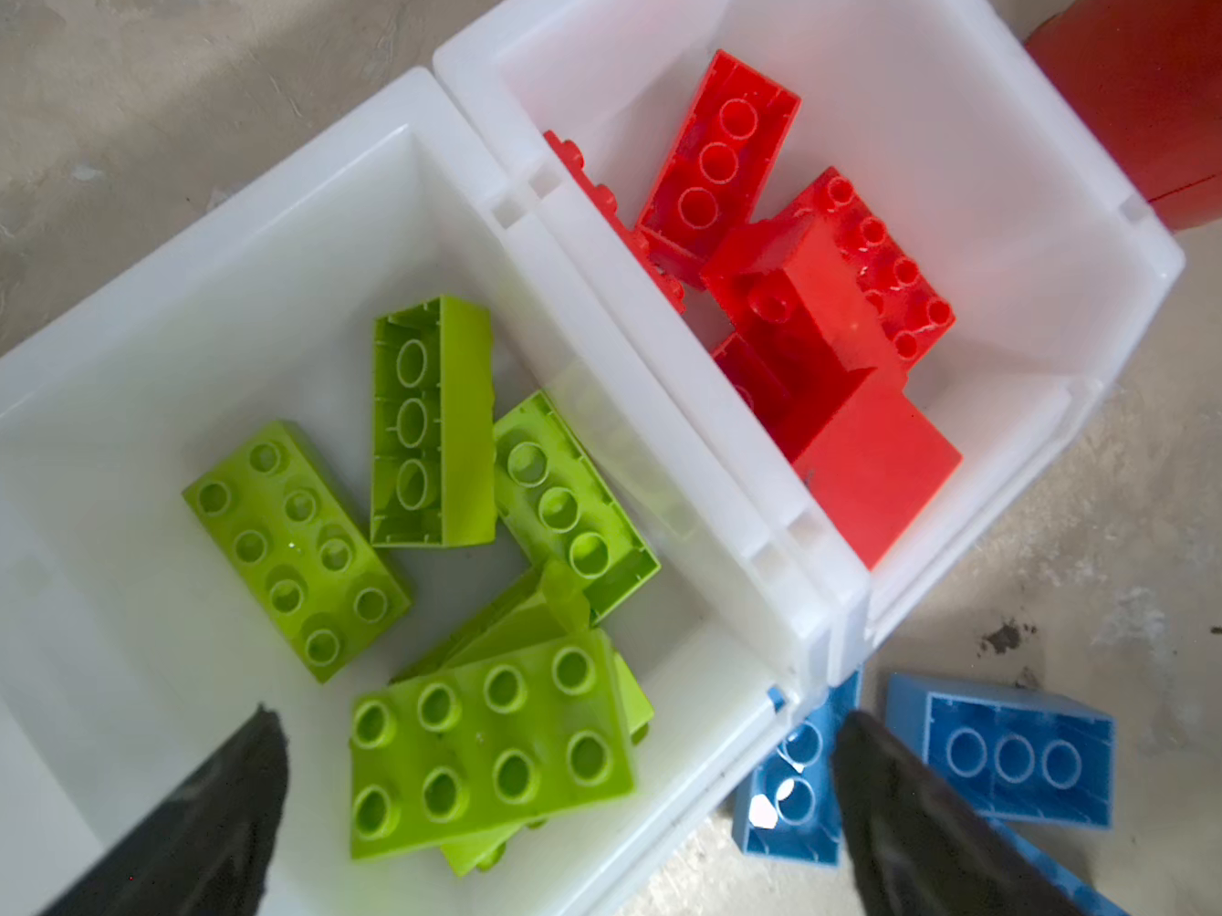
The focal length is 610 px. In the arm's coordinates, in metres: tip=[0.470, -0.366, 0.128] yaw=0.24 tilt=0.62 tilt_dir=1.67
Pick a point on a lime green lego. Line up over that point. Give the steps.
Lime green lego: pixel (486, 745)
Going straight down, the gripper lands at: (534, 661)
Offset right in the picture ~ -0.010 m
Offset up in the picture ~ -0.017 m
Picture right, in the arm's axes = (cos(yaw), sin(yaw)) = (cos(0.24), sin(0.24)) = (0.971, 0.238)
Picture up, in the arm's axes = (-sin(yaw), cos(yaw)) = (-0.238, 0.971)
Move = offset right * picture right + offset up * picture up = -0.010 * (0.971, 0.238) + (-0.017) * (-0.238, 0.971) = (-0.006, -0.019) m
Goal = tip + move = (0.470, -0.366) + (-0.006, -0.019) = (0.464, -0.385) m
Length of the move = sqrt((-0.006)**2 + (-0.019)**2) = 0.01992 m
Lined up before moving (within 0.02 m)? 0.01992 < 0.02, so yes
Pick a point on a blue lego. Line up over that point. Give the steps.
Blue lego: pixel (1022, 750)
Going straight down, the gripper lands at: (534, 661)
Offset right in the picture ~ 0.156 m
Offset up in the picture ~ -0.041 m
Picture right, in the arm's axes = (cos(yaw), sin(yaw)) = (cos(0.24), sin(0.24)) = (0.971, 0.238)
Picture up, in the arm's axes = (-sin(yaw), cos(yaw)) = (-0.238, 0.971)
Move = offset right * picture right + offset up * picture up = 0.156 * (0.971, 0.238) + (-0.041) * (-0.238, 0.971) = (0.161, -0.003) m
Goal = tip + move = (0.470, -0.366) + (0.161, -0.003) = (0.631, -0.369) m
Length of the move = sqrt(0.161**2 + (-0.003)**2) = 0.161 m
Lined up before moving (within 0.02 m)? 0.161 >= 0.02, so no
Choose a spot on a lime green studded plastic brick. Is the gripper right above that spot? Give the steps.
Lime green studded plastic brick: pixel (267, 503)
Going straight down, the gripper lands at: (534, 661)
Offset right in the picture ~ -0.071 m
Offset up in the picture ~ 0.032 m
Picture right, in the arm's axes = (cos(yaw), sin(yaw)) = (cos(0.24), sin(0.24)) = (0.971, 0.238)
Picture up, in the arm's axes = (-sin(yaw), cos(yaw)) = (-0.238, 0.971)
Move = offset right * picture right + offset up * picture up = -0.071 * (0.971, 0.238) + 0.032 * (-0.238, 0.971) = (-0.077, 0.014) m
Goal = tip + move = (0.470, -0.366) + (-0.077, 0.014) = (0.393, -0.352) m
Length of the move = sqrt((-0.077)**2 + 0.014**2) = 0.078 m
Lined up (within 0.02 m)? 0.078 >= 0.02, so no
